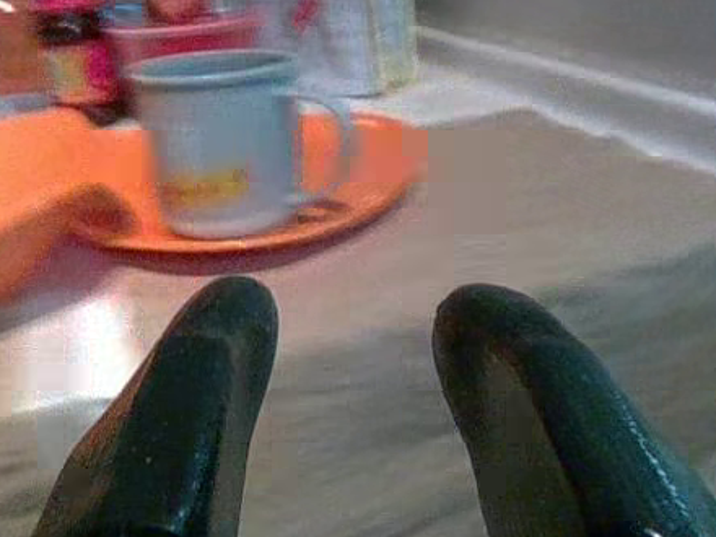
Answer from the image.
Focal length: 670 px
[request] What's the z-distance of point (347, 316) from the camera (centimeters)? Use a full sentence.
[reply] Along the camera's viewing axis, point (347, 316) is 30.1 cm out.
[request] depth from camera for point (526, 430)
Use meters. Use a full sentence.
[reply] Looking through the camera, point (526, 430) is about 0.073 m away.
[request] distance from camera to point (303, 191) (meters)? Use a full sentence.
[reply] In camera coordinates, point (303, 191) has a depth of 0.363 m.
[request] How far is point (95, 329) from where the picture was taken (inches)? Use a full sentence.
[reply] Point (95, 329) appears at a camera distance of 11.3 in.
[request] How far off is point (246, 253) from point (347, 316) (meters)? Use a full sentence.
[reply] A string stretched from point (347, 316) to point (246, 253) would measure 0.081 m.
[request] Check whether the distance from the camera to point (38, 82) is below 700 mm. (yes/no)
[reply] yes
